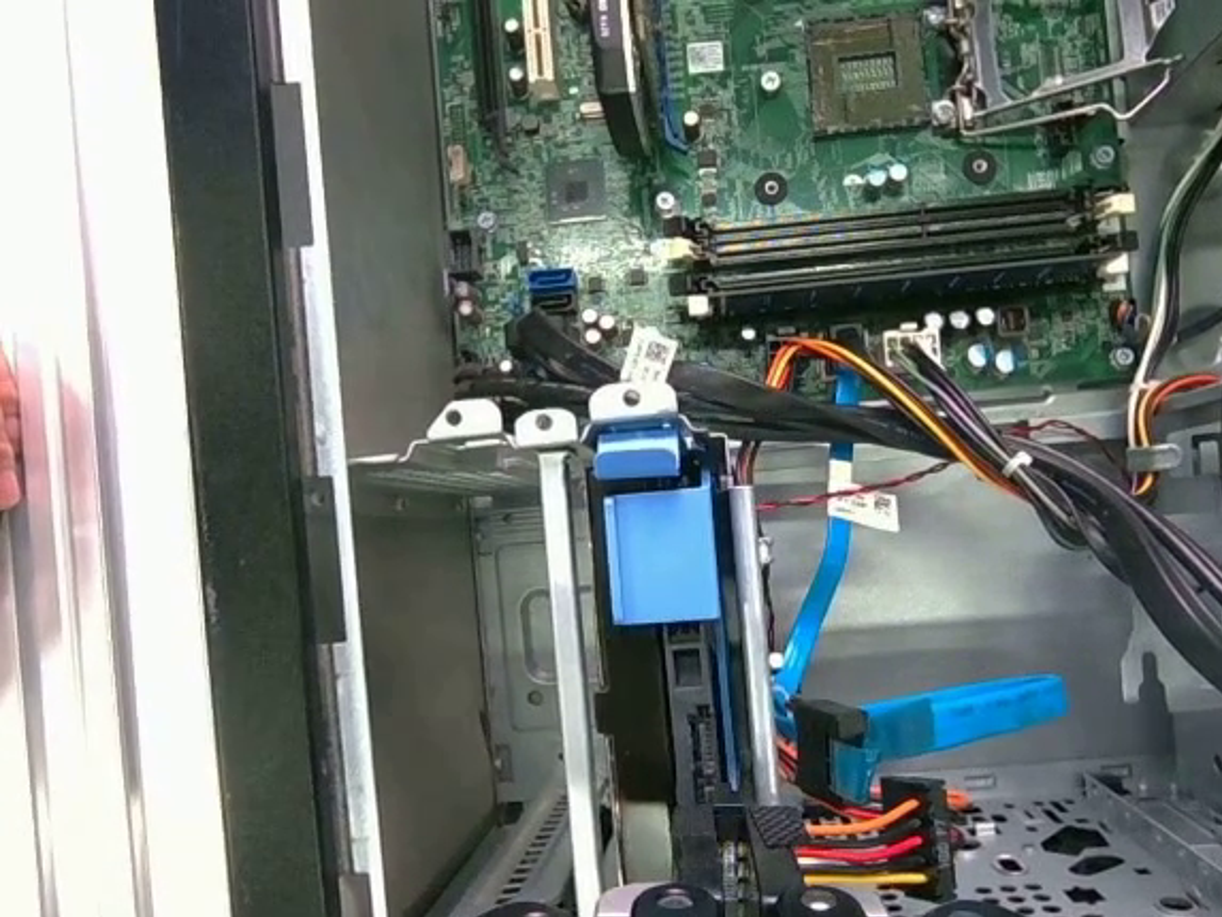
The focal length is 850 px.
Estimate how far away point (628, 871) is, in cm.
17.1
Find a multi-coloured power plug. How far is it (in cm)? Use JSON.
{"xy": [879, 819], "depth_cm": 17.4}
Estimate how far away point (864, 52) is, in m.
0.303
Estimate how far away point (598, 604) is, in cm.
17.1
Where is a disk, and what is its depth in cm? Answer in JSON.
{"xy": [642, 544], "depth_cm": 16.7}
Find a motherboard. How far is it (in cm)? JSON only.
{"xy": [854, 129], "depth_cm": 30.3}
